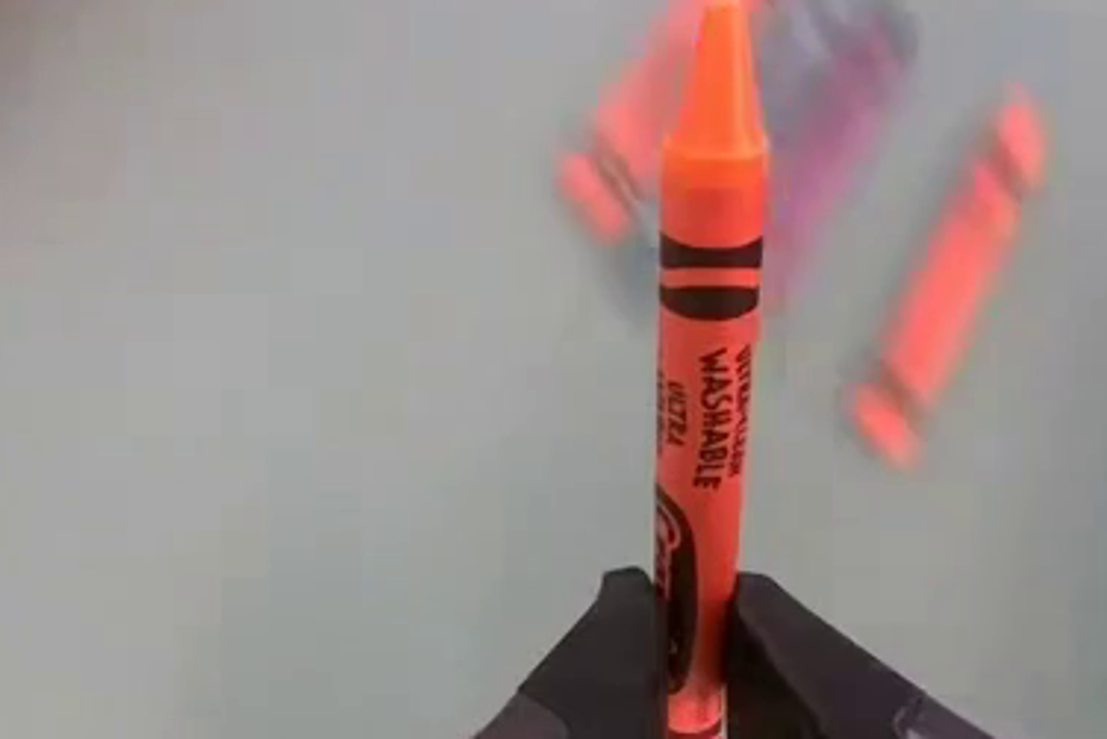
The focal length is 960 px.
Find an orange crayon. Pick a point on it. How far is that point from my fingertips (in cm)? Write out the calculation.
Where the fingertips would meet: at (695, 624), depth ≈ 11.0 cm
Orange crayon: at (928, 334), depth ≈ 21.6 cm
Ahead = object depth − fingertip depth = 21.6 − 11.0 = 10.6 cm
Right of the fingertips ≈ 6.3 cm
Down from the fingertips ≈ -4.7 cm
Distance = √(ahead² + right² + down²) = √(10.6² + 6.3² + (-4.7)²) = 13.2 cm
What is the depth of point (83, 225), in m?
0.177
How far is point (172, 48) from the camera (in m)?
0.183
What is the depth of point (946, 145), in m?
0.220
